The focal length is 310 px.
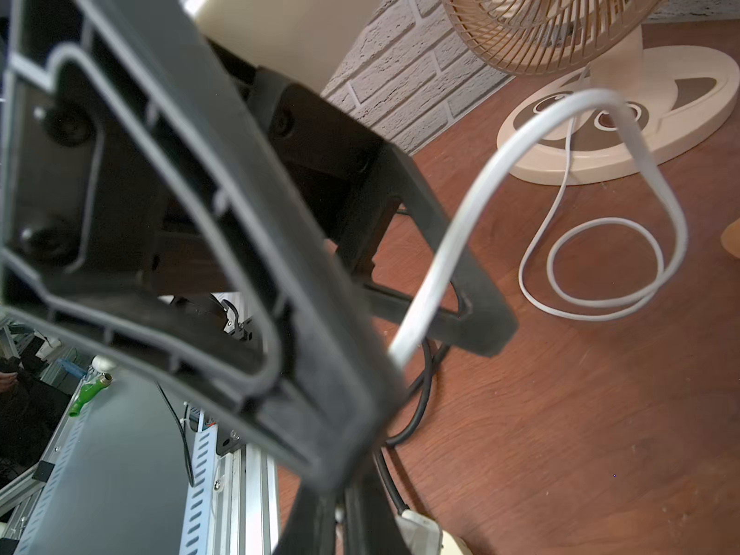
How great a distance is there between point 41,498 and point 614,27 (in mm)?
975

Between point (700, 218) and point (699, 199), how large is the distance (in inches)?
0.79

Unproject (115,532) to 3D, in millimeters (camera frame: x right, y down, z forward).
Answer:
(-327, 306, 375)

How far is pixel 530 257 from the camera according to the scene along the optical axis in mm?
323

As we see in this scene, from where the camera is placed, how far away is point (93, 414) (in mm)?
591

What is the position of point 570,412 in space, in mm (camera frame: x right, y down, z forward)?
(141, 89, 235)

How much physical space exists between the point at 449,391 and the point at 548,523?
0.101m

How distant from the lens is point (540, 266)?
1.026ft

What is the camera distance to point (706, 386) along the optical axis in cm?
21.1

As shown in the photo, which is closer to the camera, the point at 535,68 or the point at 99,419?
the point at 535,68

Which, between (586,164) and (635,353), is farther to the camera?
(586,164)

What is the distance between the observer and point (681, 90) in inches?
12.78

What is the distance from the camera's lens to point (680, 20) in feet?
1.420

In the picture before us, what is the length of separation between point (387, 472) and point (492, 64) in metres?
0.393

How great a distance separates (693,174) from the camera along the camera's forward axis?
294mm

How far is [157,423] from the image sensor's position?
467mm

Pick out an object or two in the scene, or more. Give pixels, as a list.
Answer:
- white cord (464,221)

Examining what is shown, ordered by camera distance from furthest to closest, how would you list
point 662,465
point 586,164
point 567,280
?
1. point 586,164
2. point 567,280
3. point 662,465
